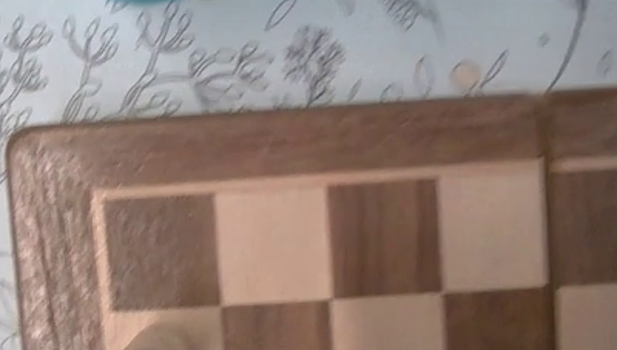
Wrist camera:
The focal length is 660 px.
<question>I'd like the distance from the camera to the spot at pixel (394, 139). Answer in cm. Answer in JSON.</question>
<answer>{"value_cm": 17.9}</answer>
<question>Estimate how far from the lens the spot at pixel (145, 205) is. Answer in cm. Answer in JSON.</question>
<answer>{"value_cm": 17.5}</answer>
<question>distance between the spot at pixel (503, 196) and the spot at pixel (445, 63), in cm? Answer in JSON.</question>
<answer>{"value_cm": 4.8}</answer>
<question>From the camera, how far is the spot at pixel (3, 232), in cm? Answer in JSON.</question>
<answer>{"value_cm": 19.7}</answer>
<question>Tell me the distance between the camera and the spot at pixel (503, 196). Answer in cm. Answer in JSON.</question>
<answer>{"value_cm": 18.1}</answer>
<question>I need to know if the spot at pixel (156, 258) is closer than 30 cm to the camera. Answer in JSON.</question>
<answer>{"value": true}</answer>
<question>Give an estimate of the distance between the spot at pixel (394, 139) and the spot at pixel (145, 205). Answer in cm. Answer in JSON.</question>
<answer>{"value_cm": 6.9}</answer>
